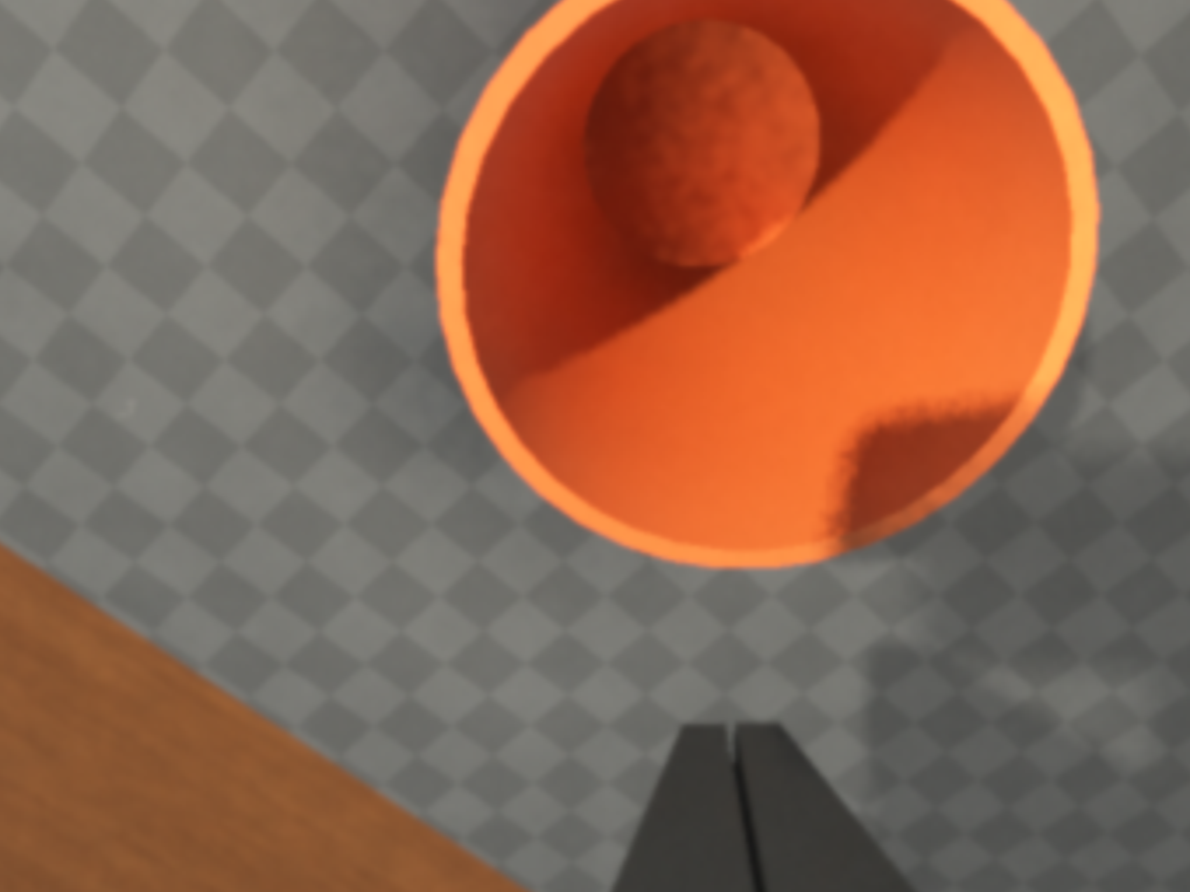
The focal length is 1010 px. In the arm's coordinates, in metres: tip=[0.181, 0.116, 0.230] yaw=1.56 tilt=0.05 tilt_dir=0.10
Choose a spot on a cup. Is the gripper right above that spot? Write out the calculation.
Cup: at (768, 243)
Where the gripper would land: (668, 344)
Gap right in the picture ≈ 0.023 m
Gap up in the picture ≈ 0.025 m
Picture right, in the arm's axes = (cos(yaw), sin(yaw)) = (cos(1.56), sin(1.56)) = (0.011, 1.000)
Picture up, in the arm's axes = (-sin(yaw), cos(yaw)) = (-1.000, 0.011)
Move = gap right * picture right + gap up * picture up = 0.023 * (0.011, 1.000) + 0.025 * (-1.000, 0.011) = (-0.025, 0.023) m
Target = tip + move = (0.181, 0.116) + (-0.025, 0.023) = (0.156, 0.139) m
Distance to move = sqrt((-0.025)^2 + 0.023^2) = 0.034 m
Lined up (within 0.02 m)? 0.034 >= 0.02, so no
